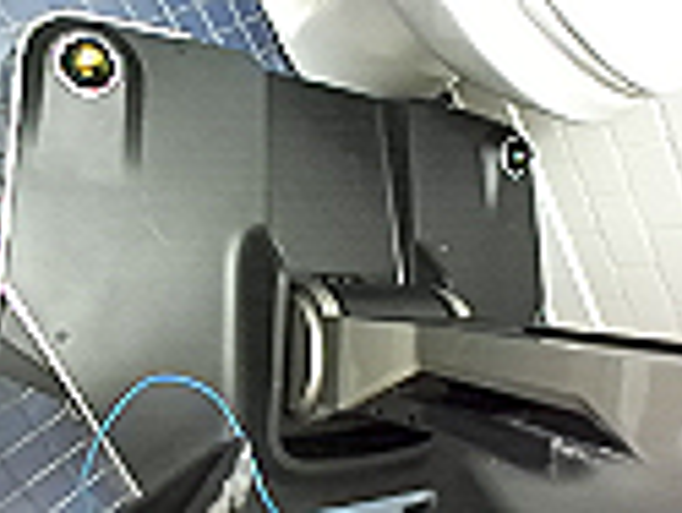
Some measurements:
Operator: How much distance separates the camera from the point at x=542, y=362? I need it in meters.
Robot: The point at x=542, y=362 lies at roughly 0.260 m from the camera.
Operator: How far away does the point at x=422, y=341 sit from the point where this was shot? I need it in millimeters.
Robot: The distance from the camera to the point at x=422, y=341 is 336 mm.
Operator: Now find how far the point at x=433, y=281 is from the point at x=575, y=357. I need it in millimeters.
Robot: Going straight from the point at x=575, y=357 to the point at x=433, y=281 covers 360 mm.
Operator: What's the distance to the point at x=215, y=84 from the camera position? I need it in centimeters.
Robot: The estimated depth of the point at x=215, y=84 from the camera is 50.3 cm.
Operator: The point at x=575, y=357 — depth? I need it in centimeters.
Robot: The z-distance from the camera to the point at x=575, y=357 is 24.5 cm.
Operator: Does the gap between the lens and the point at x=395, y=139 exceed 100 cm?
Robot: no
